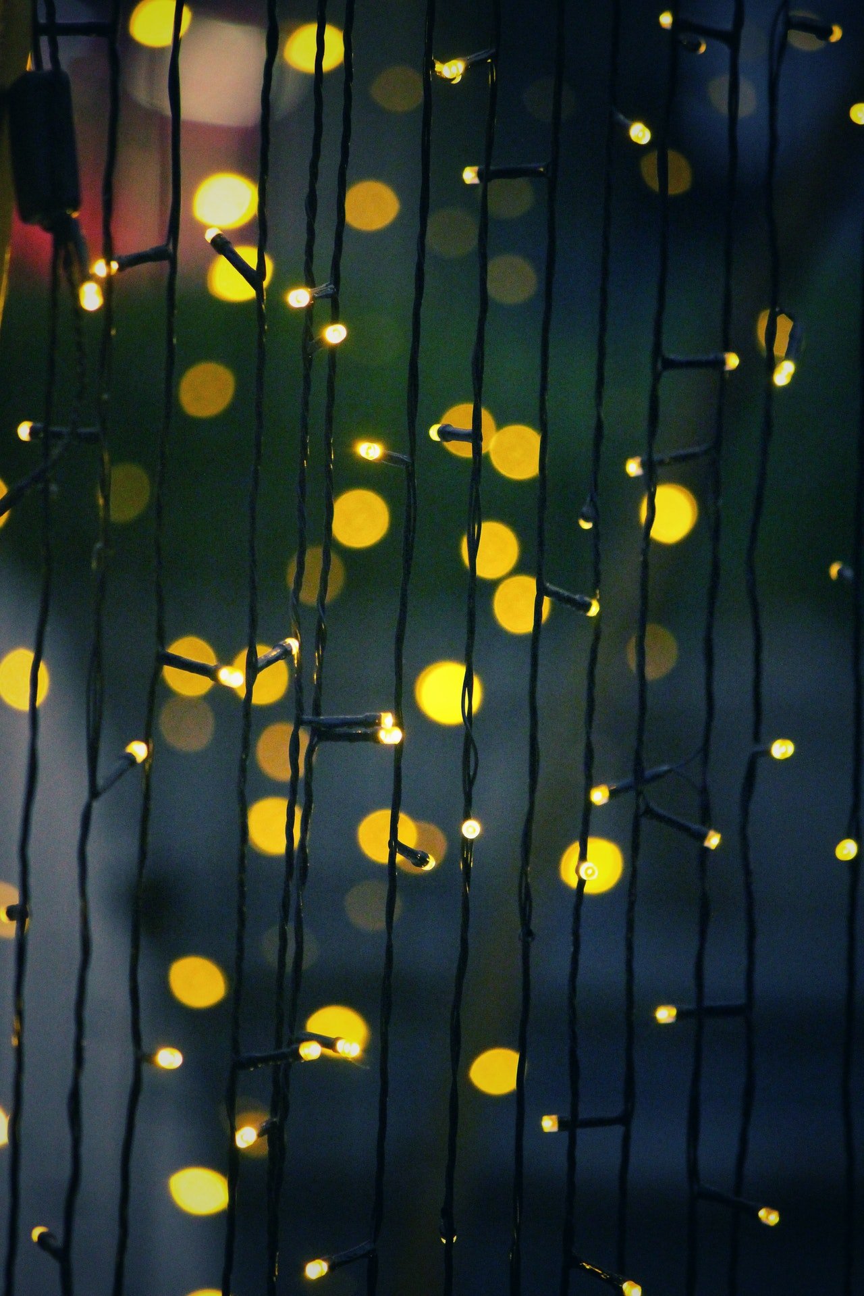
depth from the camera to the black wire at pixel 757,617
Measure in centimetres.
51.0 cm
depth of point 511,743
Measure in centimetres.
69.6 cm
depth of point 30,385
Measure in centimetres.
69.9 cm
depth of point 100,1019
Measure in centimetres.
69.2 cm
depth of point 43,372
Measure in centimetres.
69.7 cm
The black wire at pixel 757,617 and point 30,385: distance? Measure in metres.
0.406 m
